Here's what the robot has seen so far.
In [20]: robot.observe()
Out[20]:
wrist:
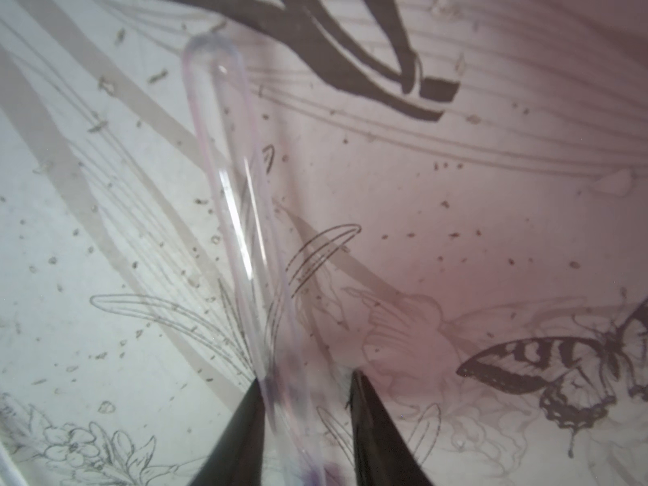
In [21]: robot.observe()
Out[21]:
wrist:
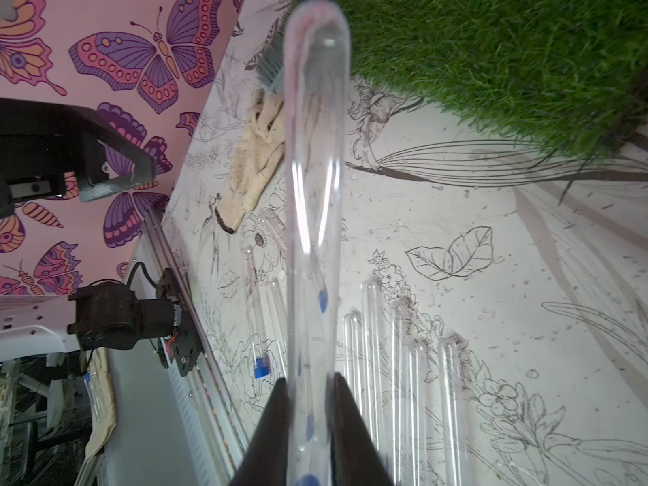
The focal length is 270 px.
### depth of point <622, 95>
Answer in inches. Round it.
6 in

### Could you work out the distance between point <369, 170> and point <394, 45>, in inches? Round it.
4 in

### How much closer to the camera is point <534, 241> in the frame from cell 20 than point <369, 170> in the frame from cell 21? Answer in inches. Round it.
8 in

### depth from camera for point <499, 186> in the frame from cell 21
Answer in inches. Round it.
8 in

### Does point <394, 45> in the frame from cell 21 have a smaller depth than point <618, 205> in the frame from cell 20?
No

